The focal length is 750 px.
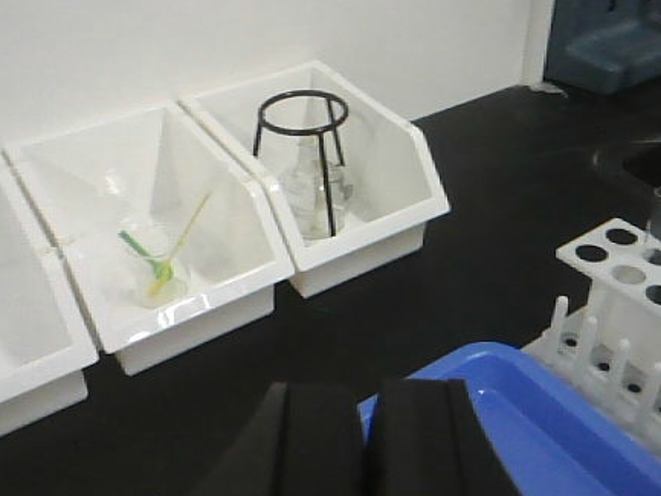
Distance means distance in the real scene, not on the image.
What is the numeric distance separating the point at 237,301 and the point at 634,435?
31.4 centimetres

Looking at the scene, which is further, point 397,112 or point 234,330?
point 397,112

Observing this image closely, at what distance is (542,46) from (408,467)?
3.068 feet

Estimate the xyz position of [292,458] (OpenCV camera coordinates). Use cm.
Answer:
(-0.5, 2.7, 9.6)

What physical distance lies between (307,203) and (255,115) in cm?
13.1

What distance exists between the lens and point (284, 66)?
783 millimetres

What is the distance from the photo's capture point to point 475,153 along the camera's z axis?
0.846 meters

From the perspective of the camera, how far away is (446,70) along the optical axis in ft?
2.958

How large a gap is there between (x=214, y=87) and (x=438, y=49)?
28.1cm

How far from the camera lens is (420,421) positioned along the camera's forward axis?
4.13 inches

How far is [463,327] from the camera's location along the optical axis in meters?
0.625

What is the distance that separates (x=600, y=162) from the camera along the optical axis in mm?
820

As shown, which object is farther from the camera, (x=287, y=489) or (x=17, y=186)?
(x=17, y=186)

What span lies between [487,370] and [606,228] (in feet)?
0.462

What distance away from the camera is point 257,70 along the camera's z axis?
30.23 inches

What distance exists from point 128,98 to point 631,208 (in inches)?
19.67

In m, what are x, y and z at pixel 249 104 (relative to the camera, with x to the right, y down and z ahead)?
(-0.080, -0.143, 0.758)

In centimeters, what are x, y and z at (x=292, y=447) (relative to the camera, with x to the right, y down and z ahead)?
(-0.5, 2.6, 9.9)

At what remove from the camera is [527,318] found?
2.068 ft

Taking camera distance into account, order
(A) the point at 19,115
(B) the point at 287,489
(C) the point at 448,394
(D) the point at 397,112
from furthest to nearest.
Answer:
(D) the point at 397,112 → (A) the point at 19,115 → (C) the point at 448,394 → (B) the point at 287,489

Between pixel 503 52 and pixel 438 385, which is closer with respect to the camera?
pixel 438 385

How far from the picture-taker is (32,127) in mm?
679

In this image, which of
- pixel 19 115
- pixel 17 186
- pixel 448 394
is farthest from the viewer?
pixel 19 115
